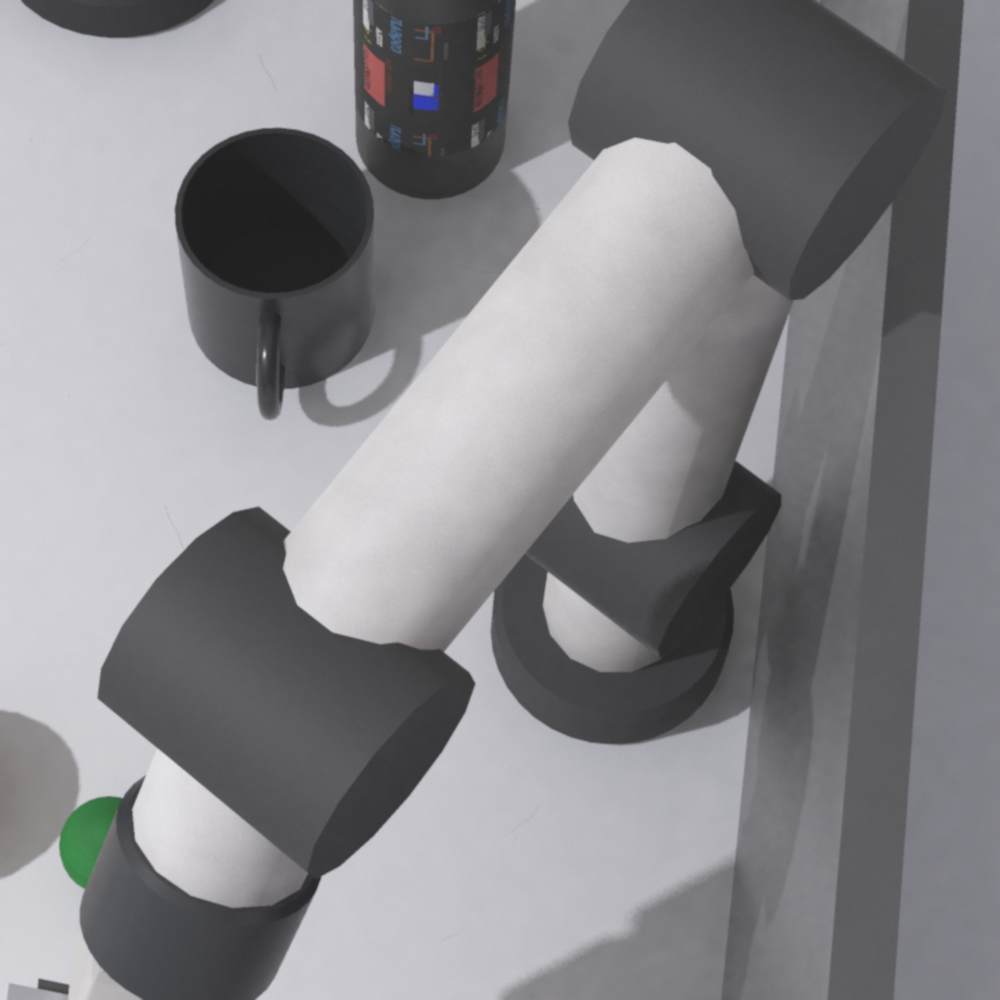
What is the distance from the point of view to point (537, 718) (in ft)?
3.88

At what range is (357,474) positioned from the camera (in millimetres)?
830

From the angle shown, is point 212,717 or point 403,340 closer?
point 212,717

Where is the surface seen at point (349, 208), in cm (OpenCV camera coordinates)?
(-7.2, -13.9, 124.0)

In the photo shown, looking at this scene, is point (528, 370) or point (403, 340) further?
point (403, 340)

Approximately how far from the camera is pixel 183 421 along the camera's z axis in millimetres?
1244

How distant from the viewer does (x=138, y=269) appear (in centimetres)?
127.7

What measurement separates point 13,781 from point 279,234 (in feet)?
1.00

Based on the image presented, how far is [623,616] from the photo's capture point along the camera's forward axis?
3.465ft

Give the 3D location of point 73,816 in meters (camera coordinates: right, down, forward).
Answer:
(-0.185, 0.137, 1.124)

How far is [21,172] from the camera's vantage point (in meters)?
1.30

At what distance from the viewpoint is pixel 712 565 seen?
3.401ft

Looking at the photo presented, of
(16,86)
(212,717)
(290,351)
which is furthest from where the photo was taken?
(16,86)

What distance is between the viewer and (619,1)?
53.39 inches

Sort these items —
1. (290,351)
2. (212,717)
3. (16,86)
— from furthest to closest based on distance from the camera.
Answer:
(16,86)
(290,351)
(212,717)

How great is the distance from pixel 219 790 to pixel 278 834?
0.03 m

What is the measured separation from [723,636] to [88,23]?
459 mm

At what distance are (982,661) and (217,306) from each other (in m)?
0.93

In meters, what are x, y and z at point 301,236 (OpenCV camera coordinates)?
(-0.098, -0.130, 1.284)

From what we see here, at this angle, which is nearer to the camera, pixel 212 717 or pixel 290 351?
pixel 212 717

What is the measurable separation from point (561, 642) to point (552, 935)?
129 millimetres

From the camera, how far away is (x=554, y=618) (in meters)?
1.15

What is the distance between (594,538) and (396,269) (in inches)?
11.25
